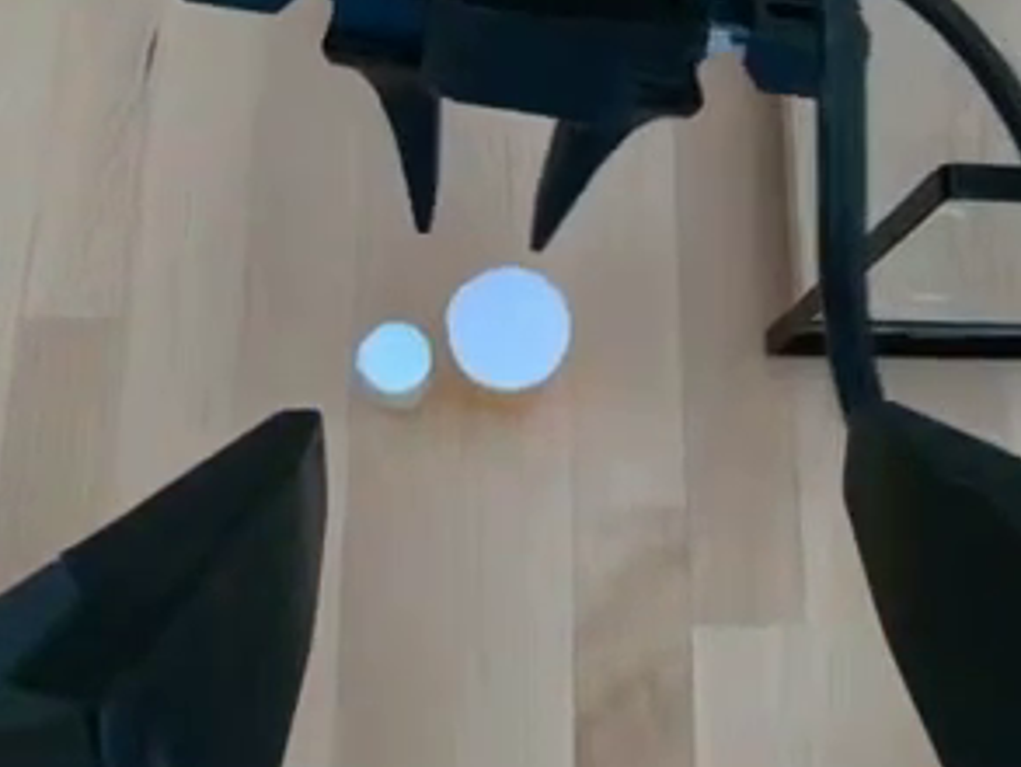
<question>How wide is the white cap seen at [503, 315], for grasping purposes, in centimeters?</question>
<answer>4.5 cm.</answer>
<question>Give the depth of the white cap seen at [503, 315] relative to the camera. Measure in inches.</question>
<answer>16.3 in.</answer>
